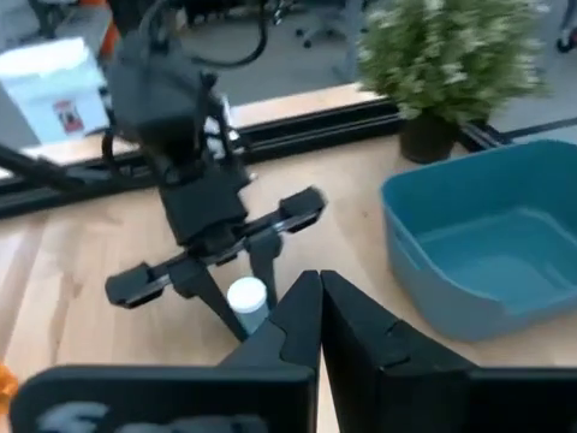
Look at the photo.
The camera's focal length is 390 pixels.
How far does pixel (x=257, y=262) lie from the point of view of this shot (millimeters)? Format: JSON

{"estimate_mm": 297}

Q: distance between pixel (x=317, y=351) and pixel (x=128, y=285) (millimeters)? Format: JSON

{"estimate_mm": 246}

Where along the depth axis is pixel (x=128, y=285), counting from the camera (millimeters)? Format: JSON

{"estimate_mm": 276}

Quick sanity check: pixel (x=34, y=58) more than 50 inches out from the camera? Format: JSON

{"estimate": true}

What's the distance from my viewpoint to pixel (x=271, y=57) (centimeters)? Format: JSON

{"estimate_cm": 317.1}

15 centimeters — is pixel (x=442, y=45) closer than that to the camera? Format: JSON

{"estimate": false}

